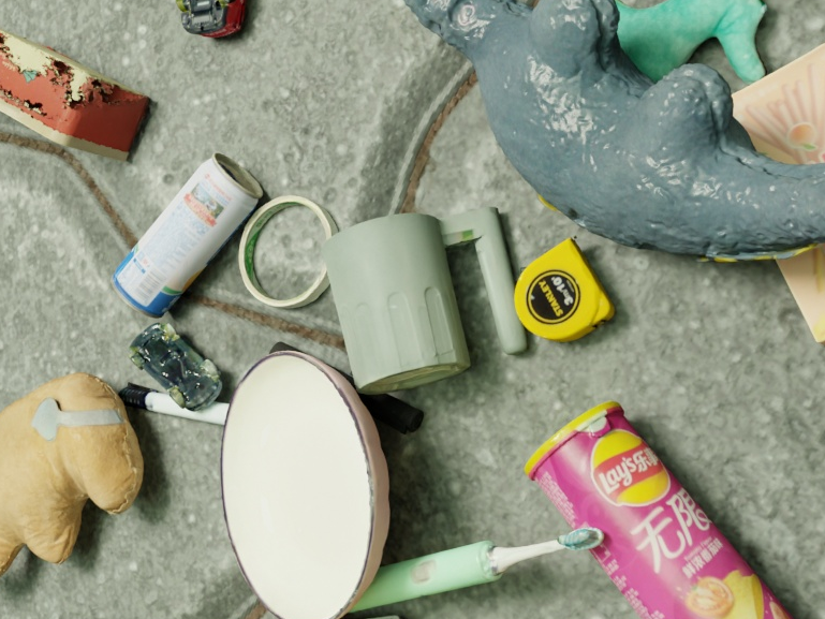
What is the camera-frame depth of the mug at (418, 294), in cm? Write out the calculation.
Edges: (338, 316), (513, 274)
Actual span across the view ≈ 12.1 cm
Span in pixels = √((513 − 338)² + (316 − 274)²) = 180 px
Focal length ≈ 980 px
Distance from the camera = focal length × actual span / span in pixels = 980 × 12.1 / 180 = 65.9 cm
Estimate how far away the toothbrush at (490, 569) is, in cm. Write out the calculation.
Edges: (363, 593), (603, 535)
Actual span across the view ≈ 15.8 cm
Span in pixels = √((603 − 363)² + (593 − 535)²) = 247 px
Distance from the camera = focal length × actual span / span in pixels = 980 × 15.8 / 247 = 62.7 cm
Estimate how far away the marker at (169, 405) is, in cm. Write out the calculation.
Edges: (118, 393), (227, 415)
Actual span across the view ≈ 8.9 cm
Span in pixels = √((227 − 118)² + (415 − 393)²) = 111 px
Distance from the camera = focal length × actual span / span in pixels = 980 × 8.9 / 111 = 78.6 cm
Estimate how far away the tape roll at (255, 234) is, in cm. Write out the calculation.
Edges: (288, 195), (288, 309)
Actual span across the view ≈ 8.8 cm
Span in pixels = 309 − 195 = 114 px
Distance from the camera = focal length × actual span / span in pixels = 980 × 8.8 / 114 = 75.6 cm
